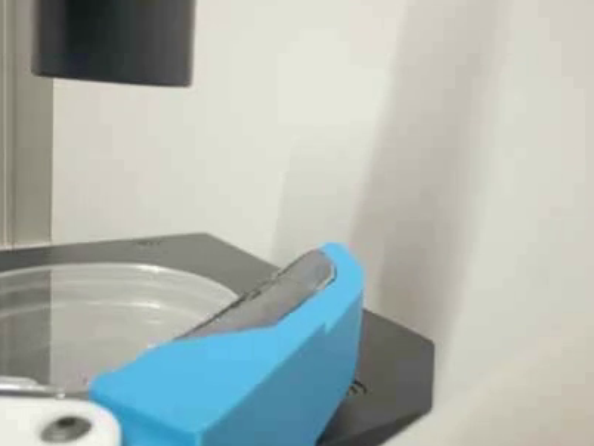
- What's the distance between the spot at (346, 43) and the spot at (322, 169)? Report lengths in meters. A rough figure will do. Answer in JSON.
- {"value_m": 0.07}
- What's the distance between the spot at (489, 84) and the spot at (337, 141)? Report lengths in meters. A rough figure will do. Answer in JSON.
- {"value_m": 0.11}
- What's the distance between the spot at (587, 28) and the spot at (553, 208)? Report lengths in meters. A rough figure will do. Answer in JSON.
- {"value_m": 0.07}
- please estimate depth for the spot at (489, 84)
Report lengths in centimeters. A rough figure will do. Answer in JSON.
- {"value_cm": 28}
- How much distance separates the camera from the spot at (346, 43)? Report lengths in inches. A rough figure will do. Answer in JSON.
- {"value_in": 14}
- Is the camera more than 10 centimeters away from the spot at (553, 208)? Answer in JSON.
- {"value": true}
